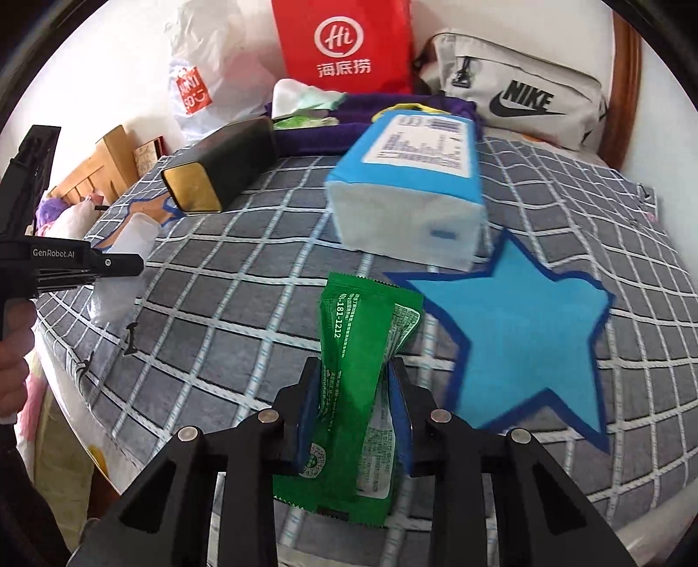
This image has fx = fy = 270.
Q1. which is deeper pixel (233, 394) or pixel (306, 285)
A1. pixel (306, 285)

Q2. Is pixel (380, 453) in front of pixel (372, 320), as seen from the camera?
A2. yes

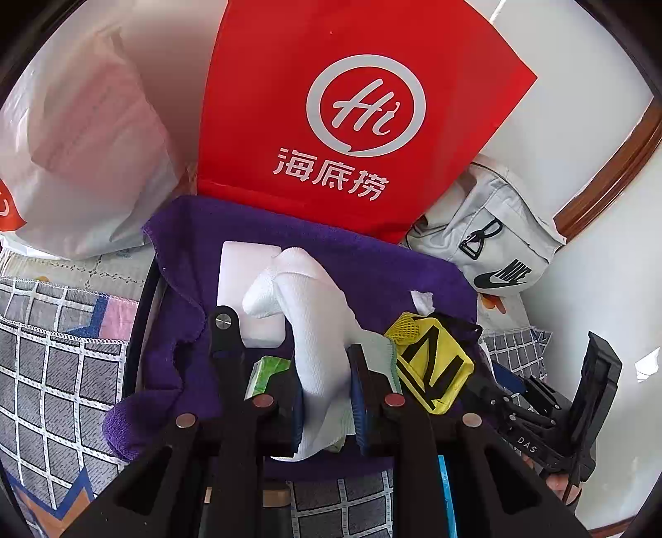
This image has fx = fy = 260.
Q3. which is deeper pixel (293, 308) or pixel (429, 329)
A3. pixel (429, 329)

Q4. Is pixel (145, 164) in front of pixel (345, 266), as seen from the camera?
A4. yes

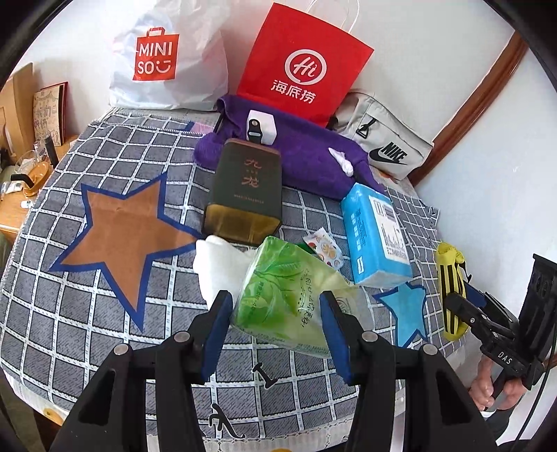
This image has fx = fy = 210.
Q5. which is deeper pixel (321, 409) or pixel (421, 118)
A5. pixel (421, 118)

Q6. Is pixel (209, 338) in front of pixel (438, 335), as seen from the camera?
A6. yes

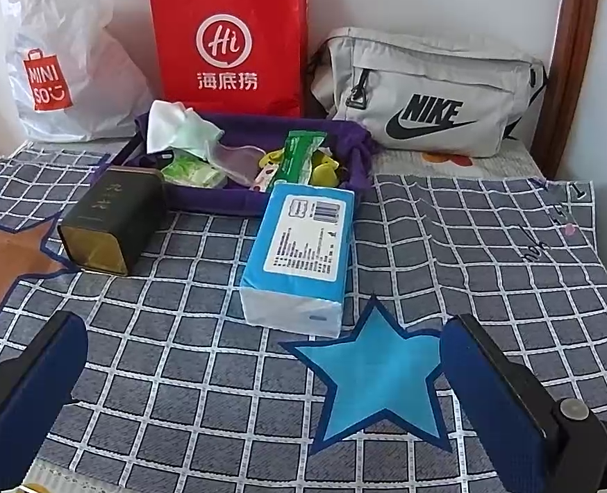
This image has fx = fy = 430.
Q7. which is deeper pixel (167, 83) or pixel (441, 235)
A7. pixel (167, 83)

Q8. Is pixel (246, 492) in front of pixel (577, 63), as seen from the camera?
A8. yes

